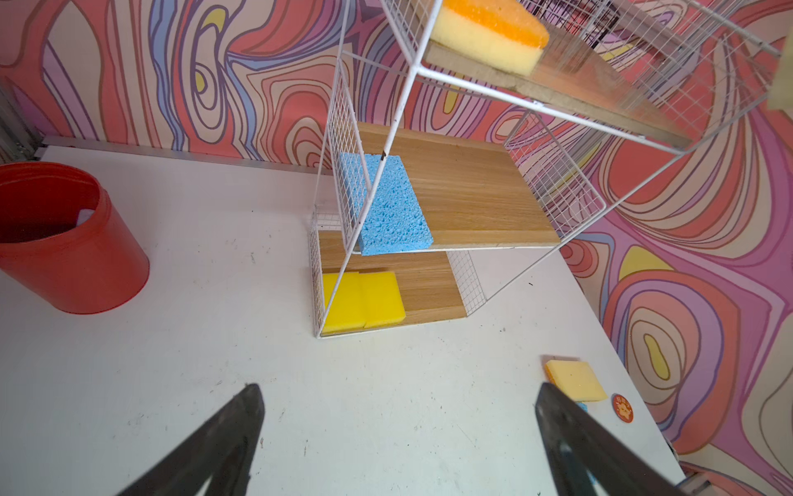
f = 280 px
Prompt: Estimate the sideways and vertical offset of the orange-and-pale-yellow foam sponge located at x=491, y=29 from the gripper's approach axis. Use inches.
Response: 2.0 right / 4.6 up

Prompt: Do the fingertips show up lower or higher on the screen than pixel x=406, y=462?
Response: higher

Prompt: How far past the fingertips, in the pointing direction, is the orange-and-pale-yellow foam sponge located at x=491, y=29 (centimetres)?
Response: 11.5

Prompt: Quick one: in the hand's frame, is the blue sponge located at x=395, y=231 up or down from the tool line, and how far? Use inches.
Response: 1.0 down

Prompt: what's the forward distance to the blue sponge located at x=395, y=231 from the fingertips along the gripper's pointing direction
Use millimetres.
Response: 190

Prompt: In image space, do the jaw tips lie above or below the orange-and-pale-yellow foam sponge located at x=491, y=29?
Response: below

